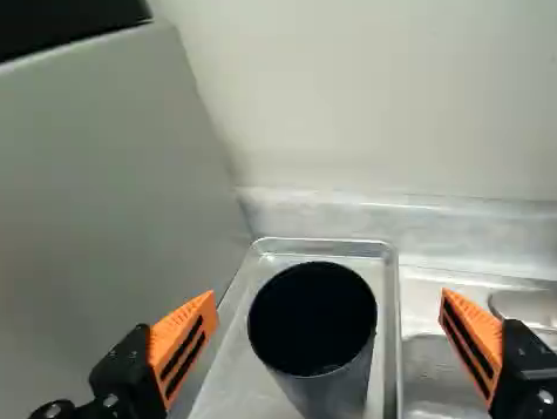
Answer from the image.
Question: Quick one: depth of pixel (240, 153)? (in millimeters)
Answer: Approx. 448 mm.

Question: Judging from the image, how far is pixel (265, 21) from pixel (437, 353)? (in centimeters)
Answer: Approx. 43.2 cm.

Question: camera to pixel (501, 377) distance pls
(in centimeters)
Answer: Approx. 9.5 cm.

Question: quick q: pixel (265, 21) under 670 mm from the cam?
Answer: Yes.

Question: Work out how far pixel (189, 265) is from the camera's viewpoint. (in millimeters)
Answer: Approx. 330 mm.

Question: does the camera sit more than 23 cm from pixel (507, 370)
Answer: No.

